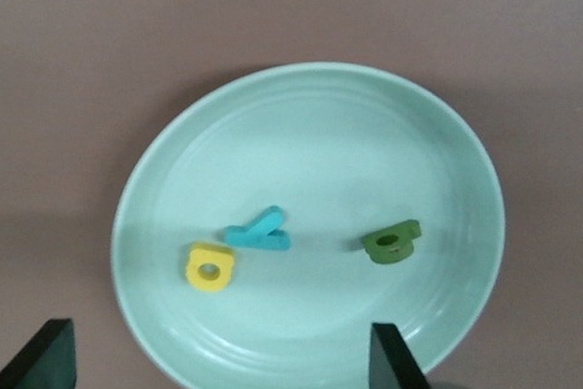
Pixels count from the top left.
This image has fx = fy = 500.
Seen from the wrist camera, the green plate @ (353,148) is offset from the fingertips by 2.3 inches right.
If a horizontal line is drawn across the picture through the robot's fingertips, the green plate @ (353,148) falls above it.
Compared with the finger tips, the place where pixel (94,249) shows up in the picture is higher.
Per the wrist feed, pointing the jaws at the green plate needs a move up.
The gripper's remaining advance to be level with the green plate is 3.9 inches.
